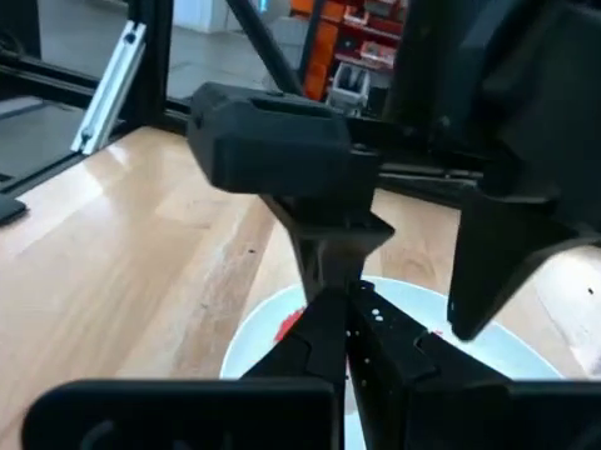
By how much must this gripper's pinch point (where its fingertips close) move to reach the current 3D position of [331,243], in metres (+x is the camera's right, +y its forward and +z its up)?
(-0.002, 0.020, 0.013)

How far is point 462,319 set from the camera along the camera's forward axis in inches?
7.62

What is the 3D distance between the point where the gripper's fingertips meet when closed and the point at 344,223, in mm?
26

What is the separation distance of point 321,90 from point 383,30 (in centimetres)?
44.0

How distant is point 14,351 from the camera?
187mm

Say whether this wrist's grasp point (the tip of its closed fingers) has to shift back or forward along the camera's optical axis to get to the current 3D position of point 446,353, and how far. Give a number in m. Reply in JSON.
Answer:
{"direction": "back", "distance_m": 0.045}

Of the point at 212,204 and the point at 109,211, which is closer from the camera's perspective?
the point at 109,211

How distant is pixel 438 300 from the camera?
0.264 metres

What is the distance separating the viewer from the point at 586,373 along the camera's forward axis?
0.269 metres

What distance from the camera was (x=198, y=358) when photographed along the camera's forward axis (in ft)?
0.685

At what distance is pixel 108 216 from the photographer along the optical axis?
0.981ft

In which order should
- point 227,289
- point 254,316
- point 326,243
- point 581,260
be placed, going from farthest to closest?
point 581,260
point 227,289
point 254,316
point 326,243

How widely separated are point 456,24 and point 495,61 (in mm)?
17

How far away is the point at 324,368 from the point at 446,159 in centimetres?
9.2

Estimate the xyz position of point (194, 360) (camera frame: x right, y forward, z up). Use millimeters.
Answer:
(-54, 206, -69)

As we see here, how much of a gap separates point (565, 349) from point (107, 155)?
1.355 feet

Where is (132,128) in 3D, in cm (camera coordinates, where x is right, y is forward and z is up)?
(-18.7, 45.2, 10.7)

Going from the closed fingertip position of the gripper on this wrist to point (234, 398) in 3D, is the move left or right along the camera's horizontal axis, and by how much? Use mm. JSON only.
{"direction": "left", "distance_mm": 18}

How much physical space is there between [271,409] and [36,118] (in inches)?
123.44

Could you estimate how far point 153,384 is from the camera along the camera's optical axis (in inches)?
1.42

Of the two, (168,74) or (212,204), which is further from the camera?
(168,74)

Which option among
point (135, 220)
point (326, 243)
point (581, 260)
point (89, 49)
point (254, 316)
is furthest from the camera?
point (89, 49)

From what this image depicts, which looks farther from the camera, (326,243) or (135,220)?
(135,220)

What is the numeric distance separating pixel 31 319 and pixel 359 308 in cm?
19.3

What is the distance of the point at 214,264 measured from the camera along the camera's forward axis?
0.279 m

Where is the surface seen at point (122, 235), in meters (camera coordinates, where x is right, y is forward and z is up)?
(-0.124, 0.283, -0.007)

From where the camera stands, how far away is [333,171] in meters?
0.102
